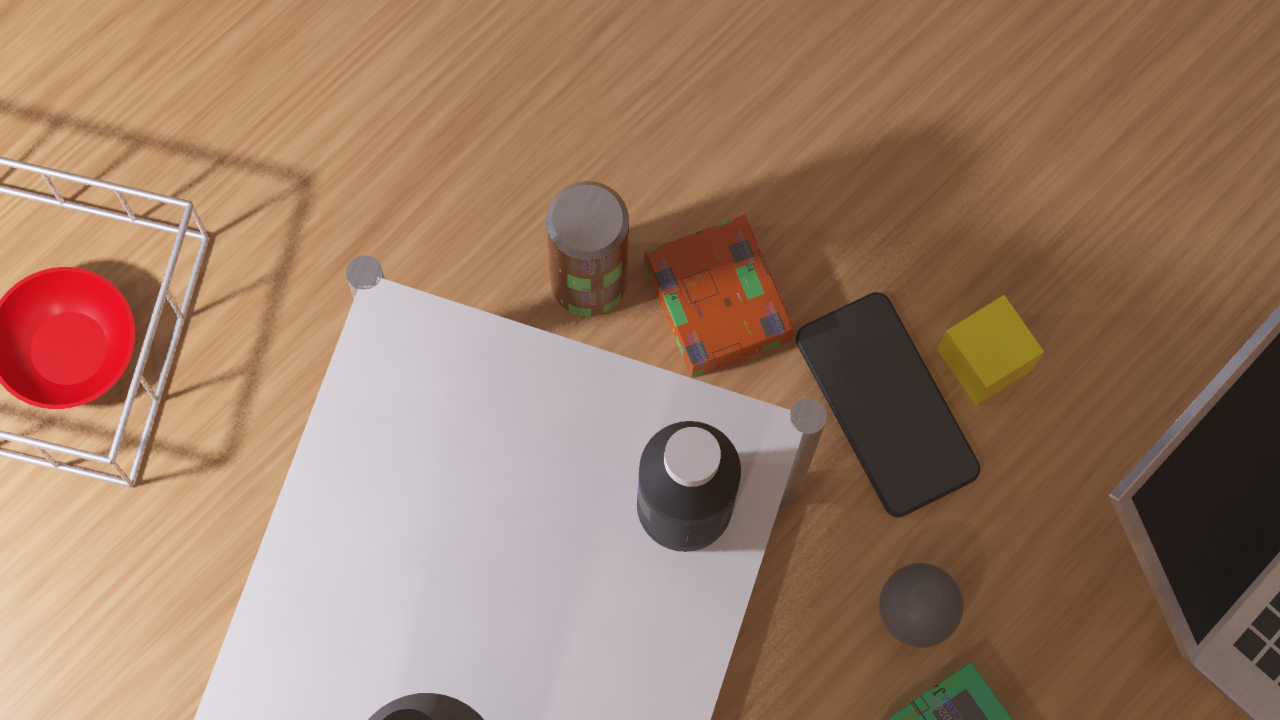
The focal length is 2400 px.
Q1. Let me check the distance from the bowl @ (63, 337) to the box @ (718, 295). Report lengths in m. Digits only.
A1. 0.45

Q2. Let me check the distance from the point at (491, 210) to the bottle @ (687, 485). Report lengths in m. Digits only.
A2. 0.44

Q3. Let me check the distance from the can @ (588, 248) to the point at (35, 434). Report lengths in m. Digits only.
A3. 0.41

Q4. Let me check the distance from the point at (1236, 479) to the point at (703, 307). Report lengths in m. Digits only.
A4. 0.37

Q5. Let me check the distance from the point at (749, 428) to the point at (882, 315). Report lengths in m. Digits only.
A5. 0.26

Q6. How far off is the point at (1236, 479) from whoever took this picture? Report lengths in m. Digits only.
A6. 1.52

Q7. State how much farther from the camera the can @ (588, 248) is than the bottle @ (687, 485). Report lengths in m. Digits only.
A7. 0.23

